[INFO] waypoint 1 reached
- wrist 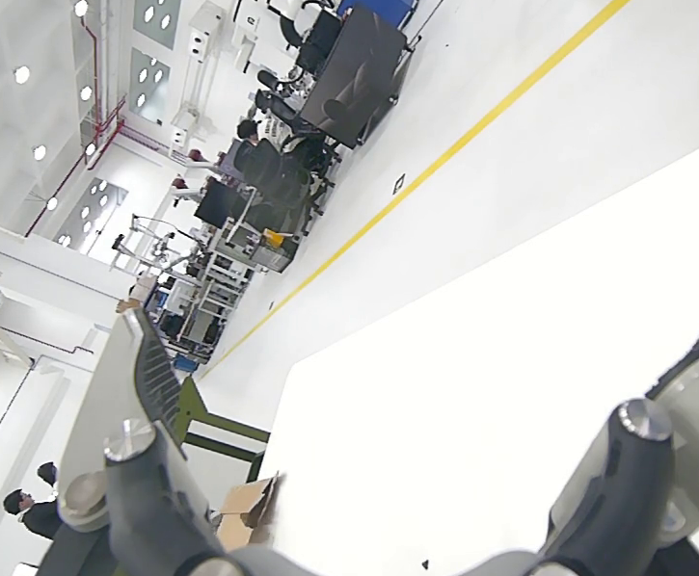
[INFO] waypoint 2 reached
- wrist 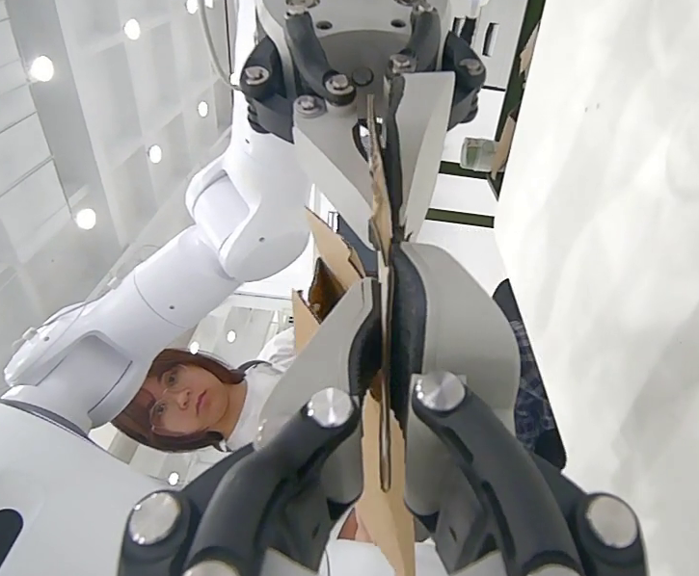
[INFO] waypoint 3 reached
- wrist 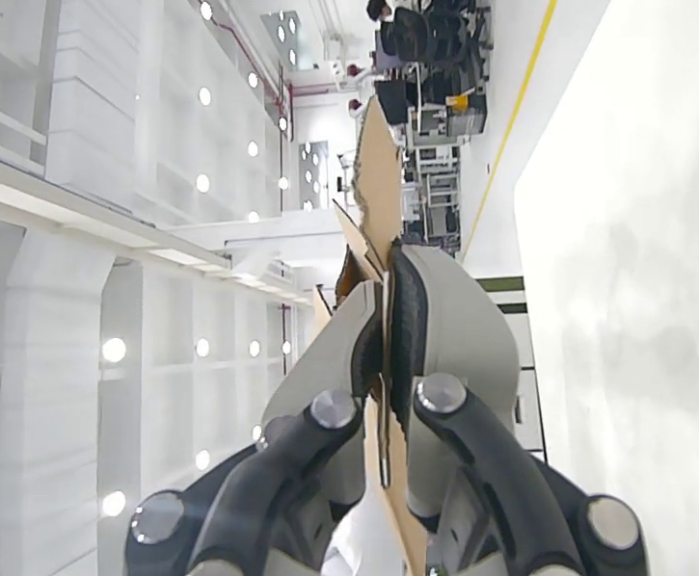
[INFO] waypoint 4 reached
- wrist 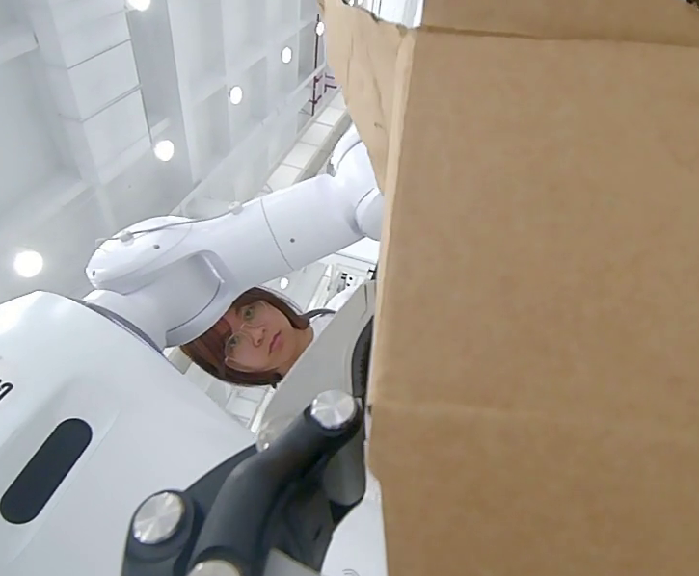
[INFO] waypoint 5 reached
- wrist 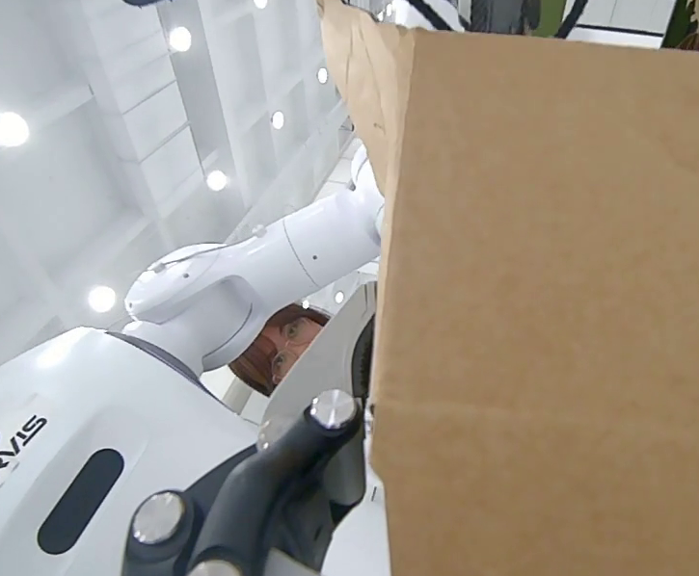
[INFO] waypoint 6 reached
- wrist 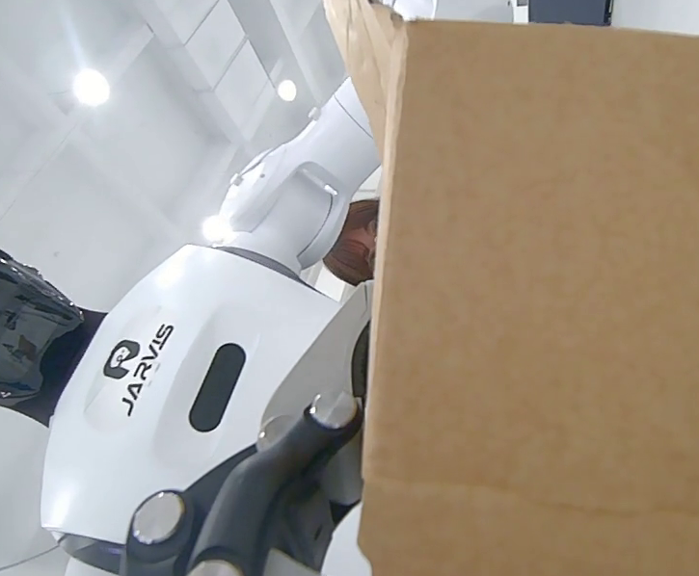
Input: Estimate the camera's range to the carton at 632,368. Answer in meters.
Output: 0.05
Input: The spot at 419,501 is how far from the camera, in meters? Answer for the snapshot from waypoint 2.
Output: 0.09
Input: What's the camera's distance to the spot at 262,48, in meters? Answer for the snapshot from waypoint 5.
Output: 5.74
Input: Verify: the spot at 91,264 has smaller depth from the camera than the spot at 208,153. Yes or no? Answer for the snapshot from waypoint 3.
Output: yes
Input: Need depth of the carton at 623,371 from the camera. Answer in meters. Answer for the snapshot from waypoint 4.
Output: 0.05
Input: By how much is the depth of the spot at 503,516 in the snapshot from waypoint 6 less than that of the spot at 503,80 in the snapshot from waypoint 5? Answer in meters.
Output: 0.02
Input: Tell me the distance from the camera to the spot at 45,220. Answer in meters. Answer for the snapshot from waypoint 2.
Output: 4.65
